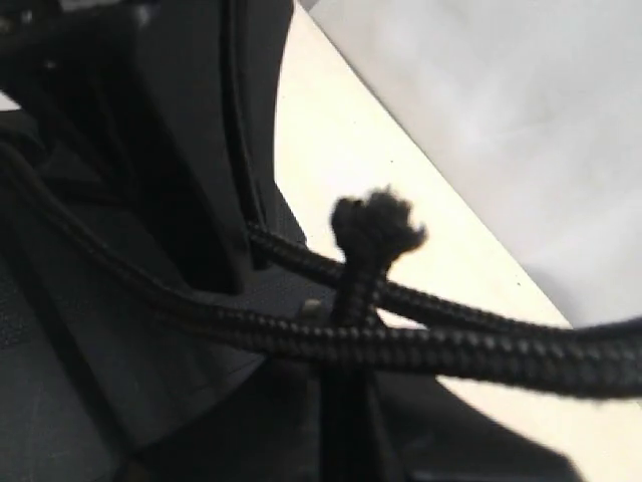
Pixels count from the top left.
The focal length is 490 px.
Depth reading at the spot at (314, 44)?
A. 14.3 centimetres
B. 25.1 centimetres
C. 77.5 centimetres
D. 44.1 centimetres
D. 44.1 centimetres
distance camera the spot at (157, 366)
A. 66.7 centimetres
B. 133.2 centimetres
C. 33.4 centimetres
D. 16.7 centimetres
D. 16.7 centimetres
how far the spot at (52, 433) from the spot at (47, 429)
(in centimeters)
0.2 centimetres
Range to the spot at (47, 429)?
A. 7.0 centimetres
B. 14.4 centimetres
B. 14.4 centimetres
